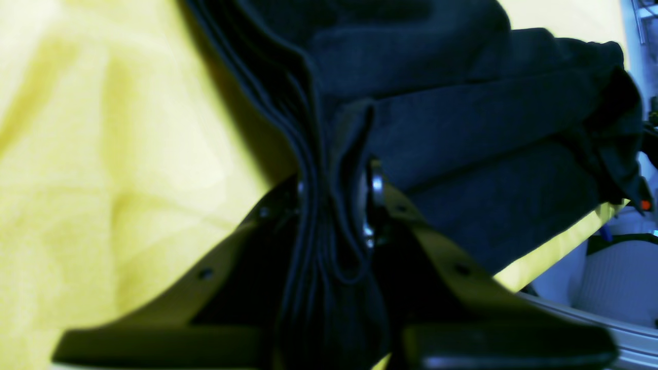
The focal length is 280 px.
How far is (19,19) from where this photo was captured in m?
0.079

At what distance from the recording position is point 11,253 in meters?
0.082

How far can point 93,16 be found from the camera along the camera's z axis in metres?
0.090

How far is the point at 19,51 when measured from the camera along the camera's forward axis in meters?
0.079

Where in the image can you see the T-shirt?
(462, 153)

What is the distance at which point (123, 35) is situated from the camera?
0.312 ft

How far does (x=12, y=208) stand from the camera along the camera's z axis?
0.081 metres

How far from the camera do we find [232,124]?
11.2cm

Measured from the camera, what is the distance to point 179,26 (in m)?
0.103
